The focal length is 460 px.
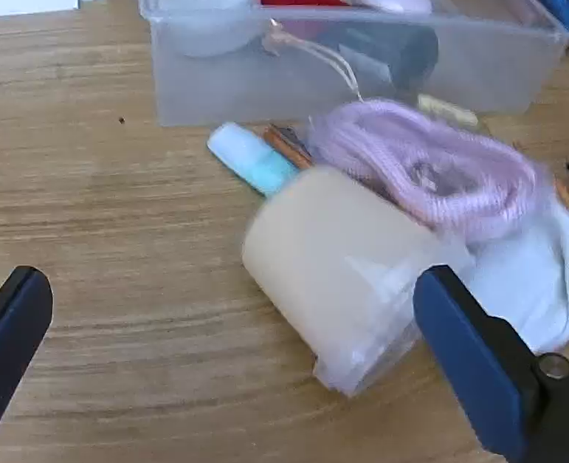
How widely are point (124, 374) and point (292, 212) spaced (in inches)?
3.48

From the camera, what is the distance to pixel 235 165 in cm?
21.3

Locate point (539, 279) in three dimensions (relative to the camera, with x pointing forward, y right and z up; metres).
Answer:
(0.171, 0.108, -0.025)

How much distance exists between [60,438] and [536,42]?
314 mm

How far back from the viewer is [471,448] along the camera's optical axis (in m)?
0.17

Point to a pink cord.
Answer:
(425, 161)

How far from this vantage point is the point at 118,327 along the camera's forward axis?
0.17 m

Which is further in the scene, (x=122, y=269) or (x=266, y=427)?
(x=122, y=269)

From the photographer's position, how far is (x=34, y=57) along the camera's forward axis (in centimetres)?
24.2

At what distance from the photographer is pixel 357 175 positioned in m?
0.18

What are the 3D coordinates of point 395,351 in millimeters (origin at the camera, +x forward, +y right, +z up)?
(142, 36, -40)

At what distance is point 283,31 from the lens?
0.19 metres

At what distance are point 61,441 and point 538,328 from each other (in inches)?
7.47

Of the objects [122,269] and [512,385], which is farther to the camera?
[122,269]

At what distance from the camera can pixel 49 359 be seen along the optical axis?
156 mm

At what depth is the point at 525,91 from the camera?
10.72 inches

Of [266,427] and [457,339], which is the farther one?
[266,427]

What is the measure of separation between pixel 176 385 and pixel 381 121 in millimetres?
153
